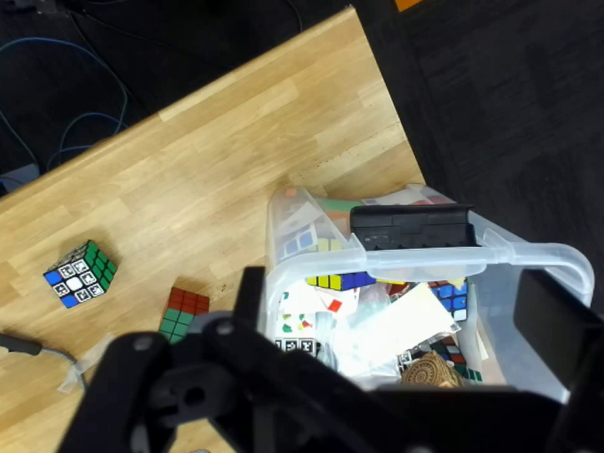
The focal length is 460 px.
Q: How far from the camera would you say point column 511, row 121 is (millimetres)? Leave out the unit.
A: 1409
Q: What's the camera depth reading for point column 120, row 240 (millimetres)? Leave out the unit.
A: 624
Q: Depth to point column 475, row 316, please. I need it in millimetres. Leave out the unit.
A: 576
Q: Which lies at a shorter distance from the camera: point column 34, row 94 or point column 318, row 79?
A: point column 318, row 79
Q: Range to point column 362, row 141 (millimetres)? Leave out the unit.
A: 625
